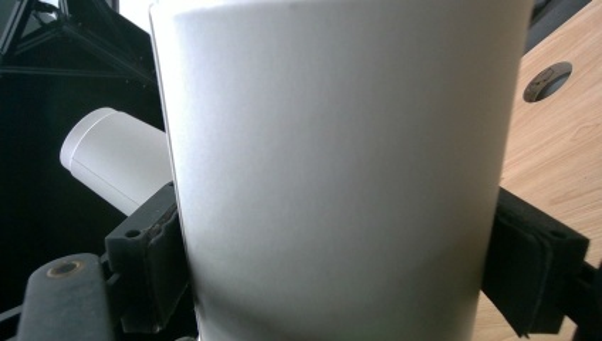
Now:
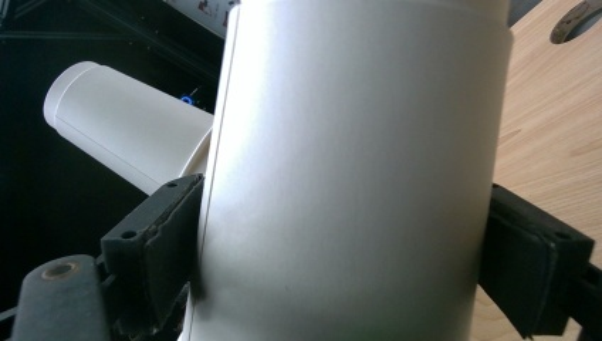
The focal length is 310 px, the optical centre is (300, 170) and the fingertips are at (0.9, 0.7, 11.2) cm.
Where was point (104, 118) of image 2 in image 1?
[118, 162]
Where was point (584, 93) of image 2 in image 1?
[557, 147]
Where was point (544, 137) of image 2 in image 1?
[525, 185]
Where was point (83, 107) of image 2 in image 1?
[98, 150]
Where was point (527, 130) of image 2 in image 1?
[509, 178]
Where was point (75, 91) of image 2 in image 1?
[93, 135]
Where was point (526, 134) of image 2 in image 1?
[508, 182]
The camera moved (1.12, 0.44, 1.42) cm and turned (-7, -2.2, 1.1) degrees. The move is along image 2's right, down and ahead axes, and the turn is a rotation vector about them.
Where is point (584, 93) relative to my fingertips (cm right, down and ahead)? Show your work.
Same point in image 1: (557, 147)
Lens distortion: small
With the camera's turn undone = (557, 147) rotated by (7, 2.2, -1.1) degrees = (582, 102)
Disparity in y = 102 - 93 = 9 px, too small to triangulate
Depth ≈ 24.3 cm
Right of the camera ≈ 22.5 cm
Down from the camera ≈ -6.1 cm
Offset = (right, down, depth) - fingertips = (22.5, -6.1, 24.3) - (0.9, 0.7, 11.2) = (21.6, -6.8, 13.1) cm
Between the fingers? no
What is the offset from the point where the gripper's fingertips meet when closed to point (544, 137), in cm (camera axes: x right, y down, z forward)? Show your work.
Same point in image 1: (525, 185)
Lens distortion: small
With the camera's turn undone = (525, 185) rotated by (7, 2.2, -1.1) degrees = (544, 142)
Disparity in y = 142 - 137 = 5 px, too small to triangulate
Depth ≈ 25.7 cm
Right of the camera ≈ 20.5 cm
Down from the camera ≈ -2.8 cm
Offset = (right, down, depth) - fingertips = (20.5, -2.8, 25.7) - (0.9, 0.7, 11.2) = (19.6, -3.5, 14.5) cm
Between the fingers? no
